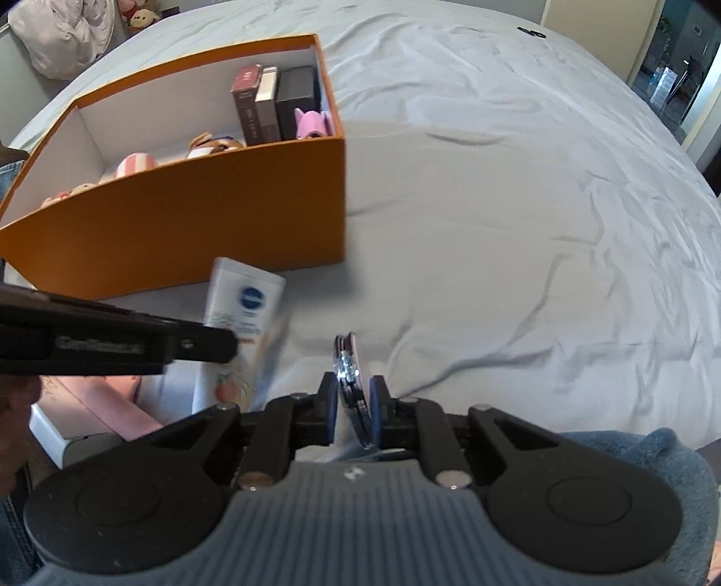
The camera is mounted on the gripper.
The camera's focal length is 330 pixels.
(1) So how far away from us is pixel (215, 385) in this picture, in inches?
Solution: About 6.9 in.
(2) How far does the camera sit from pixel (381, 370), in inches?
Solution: That's 9.0 in.
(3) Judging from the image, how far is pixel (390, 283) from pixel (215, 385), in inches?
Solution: That's roughly 5.9 in.
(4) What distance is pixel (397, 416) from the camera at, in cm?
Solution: I'd say 9.1 cm.
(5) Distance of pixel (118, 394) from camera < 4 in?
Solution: no
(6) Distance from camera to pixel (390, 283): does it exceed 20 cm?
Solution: yes
